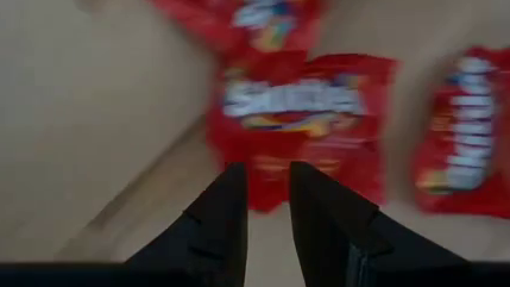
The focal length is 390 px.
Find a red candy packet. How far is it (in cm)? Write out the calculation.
Pixel: (477, 151)
Endpoints: (476, 213), (505, 49)
Size in pixels = √((505 - 476)² + (213 - 49)²) = 167 px
Physical size ≈ 7.0 cm
Distance from the camera = focal length · physical size / size in pixels = 390 · 7.0 / 167 = 16.3 cm
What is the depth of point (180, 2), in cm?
15.1
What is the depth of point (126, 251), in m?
0.161
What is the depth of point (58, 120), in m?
0.159
